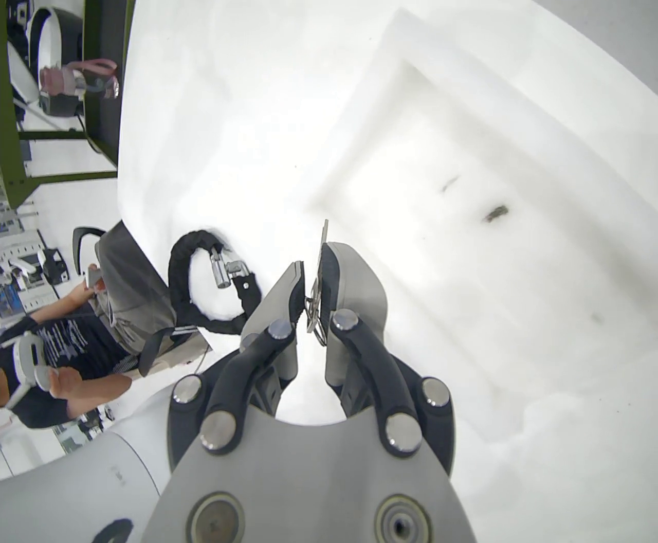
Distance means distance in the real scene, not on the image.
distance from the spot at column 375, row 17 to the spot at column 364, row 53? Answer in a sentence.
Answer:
Between the spot at column 375, row 17 and the spot at column 364, row 53, the distance is 2.4 cm.
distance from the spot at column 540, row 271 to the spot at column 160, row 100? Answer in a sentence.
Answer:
Between the spot at column 540, row 271 and the spot at column 160, row 100, the distance is 48.9 cm.
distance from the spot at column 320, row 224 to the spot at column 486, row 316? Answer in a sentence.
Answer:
Between the spot at column 320, row 224 and the spot at column 486, row 316, the distance is 17.0 cm.
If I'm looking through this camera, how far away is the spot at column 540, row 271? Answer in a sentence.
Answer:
As far as I can tell, the spot at column 540, row 271 is 15.4 cm from the camera.
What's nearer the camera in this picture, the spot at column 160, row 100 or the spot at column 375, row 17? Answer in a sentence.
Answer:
Comparing the spot at column 160, row 100 with the spot at column 375, row 17, the nearer to the camera is the spot at column 375, row 17.
